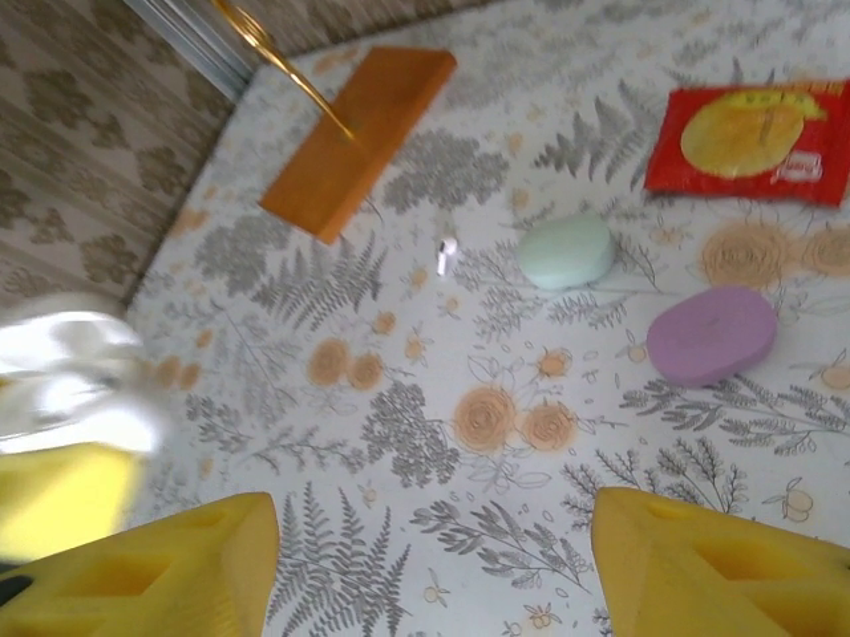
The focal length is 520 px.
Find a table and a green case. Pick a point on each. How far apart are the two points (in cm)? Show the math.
Table: at (399, 504), depth ≈ 32.7 cm
Green case: at (567, 252), depth ≈ 31.3 cm
Difference in the image plane ≈ 18.8 cm
Depth difference = 32.7 - 31.3 = 1.4 cm
Distance = sqrt(difference in the image plane^2 + depth difference^2) = sqrt(18.8^2 + 1.4^2) = 18.9 cm
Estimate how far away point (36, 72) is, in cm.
59.2
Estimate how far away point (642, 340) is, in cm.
29.2
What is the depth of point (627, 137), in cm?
35.5
